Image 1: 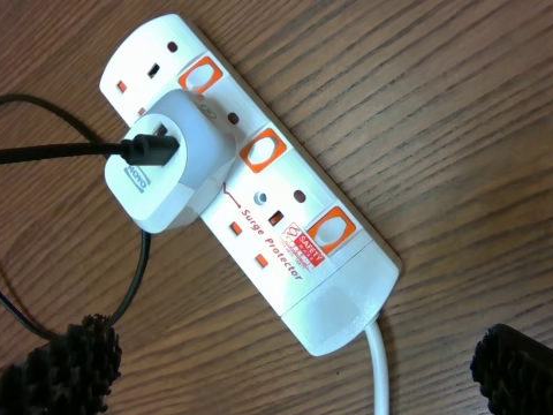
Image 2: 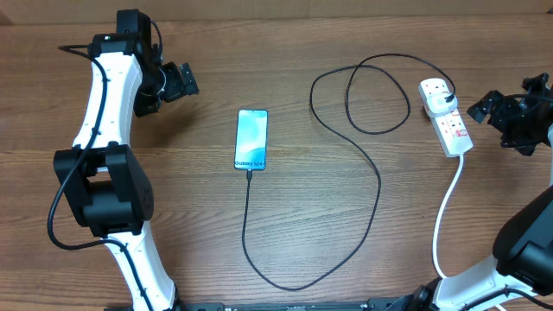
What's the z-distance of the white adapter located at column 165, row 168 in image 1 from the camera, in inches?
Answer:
6.9 in
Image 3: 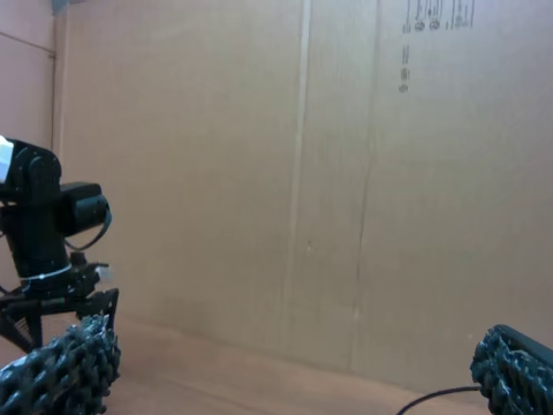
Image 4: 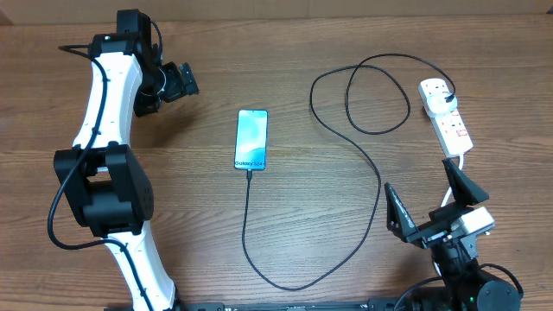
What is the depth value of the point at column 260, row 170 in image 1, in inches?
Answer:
7.7 in
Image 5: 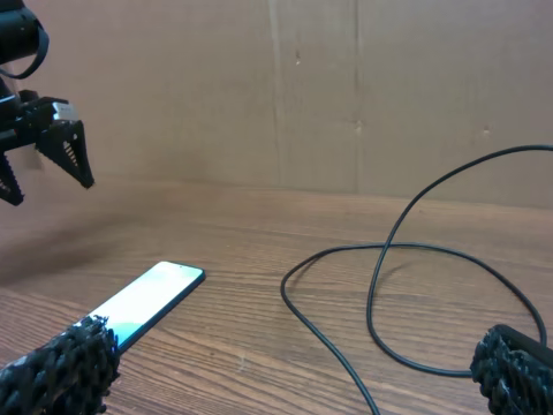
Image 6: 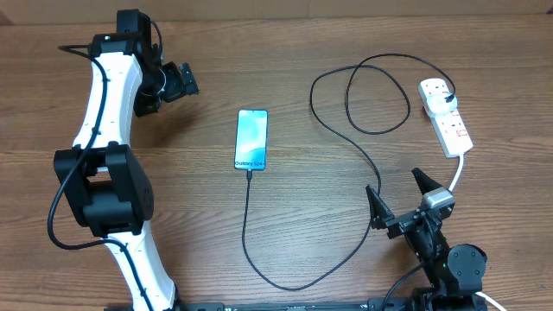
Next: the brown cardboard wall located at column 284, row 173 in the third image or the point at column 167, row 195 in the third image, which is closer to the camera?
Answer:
the brown cardboard wall located at column 284, row 173 in the third image
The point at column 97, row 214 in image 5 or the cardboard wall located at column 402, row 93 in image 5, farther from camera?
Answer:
the point at column 97, row 214 in image 5
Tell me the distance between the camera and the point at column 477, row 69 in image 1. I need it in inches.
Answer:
6.8 in
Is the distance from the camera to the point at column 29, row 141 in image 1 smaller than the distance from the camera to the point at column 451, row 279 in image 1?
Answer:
no
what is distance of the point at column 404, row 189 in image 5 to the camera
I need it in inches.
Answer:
24.1 in
